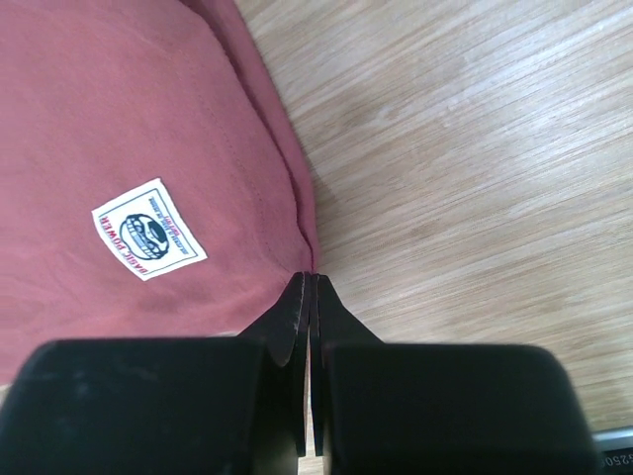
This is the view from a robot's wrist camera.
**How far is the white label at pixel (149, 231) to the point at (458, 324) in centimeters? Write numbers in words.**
fourteen centimetres

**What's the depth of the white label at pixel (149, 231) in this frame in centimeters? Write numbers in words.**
seventeen centimetres

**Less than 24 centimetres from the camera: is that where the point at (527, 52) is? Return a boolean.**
true

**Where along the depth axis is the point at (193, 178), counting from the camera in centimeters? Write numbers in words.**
fifteen centimetres

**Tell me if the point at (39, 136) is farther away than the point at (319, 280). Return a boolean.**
true

